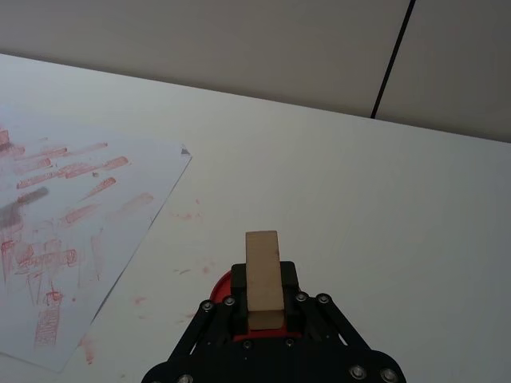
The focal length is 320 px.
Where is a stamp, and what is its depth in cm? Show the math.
Pixel: (263, 275)
Edges: (262, 230), (266, 329)
Size in pixels = sqrt((266 - 262)^2 + (329 - 230)^2) = 99 px
True size: about 4.9 cm
Depth = focal length * true size / size in pixels = 320 * 4.9 / 99 = 15.8 cm
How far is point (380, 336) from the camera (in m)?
0.20
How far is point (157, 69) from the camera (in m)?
0.39
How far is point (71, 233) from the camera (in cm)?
25.0
